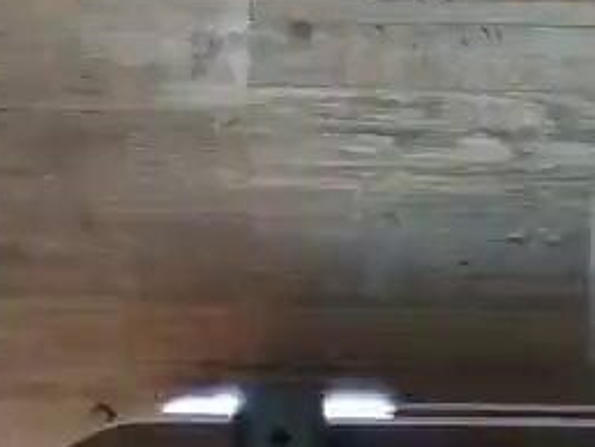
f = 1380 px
Is pixel (x=49, y=307) at less than 2.3 meters from the camera? Yes.
How far apart, point to point, are pixel (x=418, y=312) and pixel (x=49, y=307)? Give it in metres. Looks like 0.268 meters.
I want to know how far pixel (x=213, y=319) is from the camera. Give it in metres. Pixel (x=213, y=319) sits about 1.019 meters away.
What's the camera depth reading for pixel (x=372, y=134)? Give it in metres. That's 1.000 meters.
Estimate the distance between the camera and pixel (x=423, y=213). Give it in metres. The depth is 0.997 meters.
Give me the range from the camera to pixel (x=132, y=199). Give it in metres. Pixel (x=132, y=199) sits about 1.025 meters away.
Measure the straight-line distance from pixel (x=372, y=134) to pixel (x=423, y=213). Give it in metres. Around 0.067 meters.
